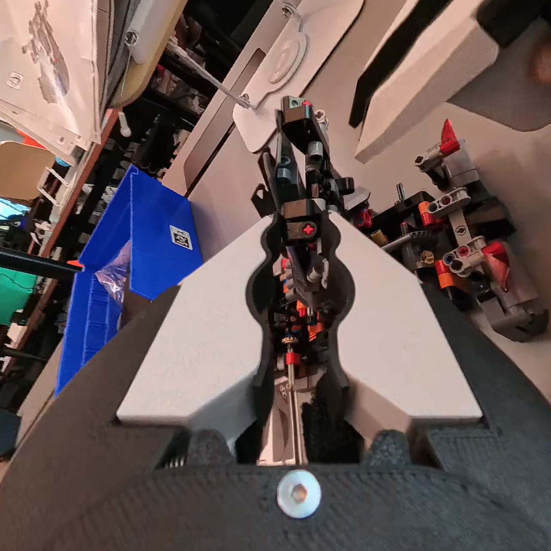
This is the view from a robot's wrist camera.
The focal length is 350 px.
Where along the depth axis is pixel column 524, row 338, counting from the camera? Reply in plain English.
Roughly 0.166 meters from the viewpoint.
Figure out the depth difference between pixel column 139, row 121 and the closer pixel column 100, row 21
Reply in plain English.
1.481 meters more distance.
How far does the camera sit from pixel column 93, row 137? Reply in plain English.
0.359 meters or so.
